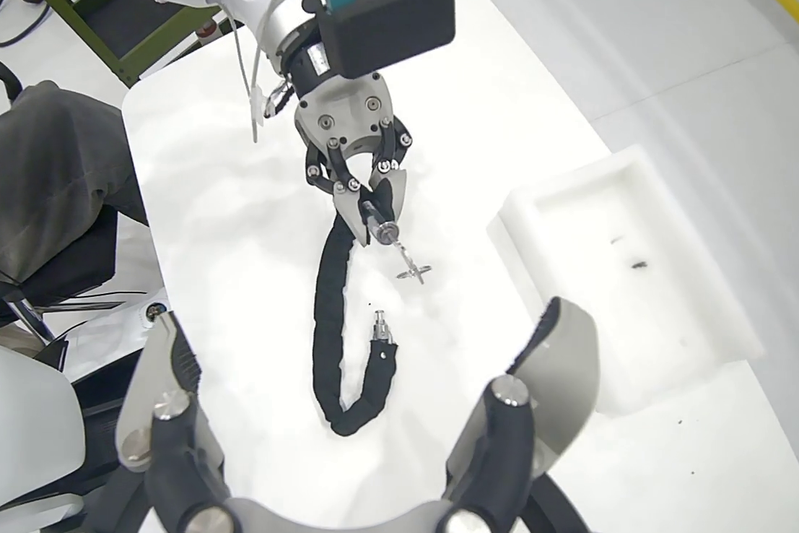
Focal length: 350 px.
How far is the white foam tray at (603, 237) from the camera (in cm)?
37.4
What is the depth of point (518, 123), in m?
0.448
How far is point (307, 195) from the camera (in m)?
0.471
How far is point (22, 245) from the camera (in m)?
0.588
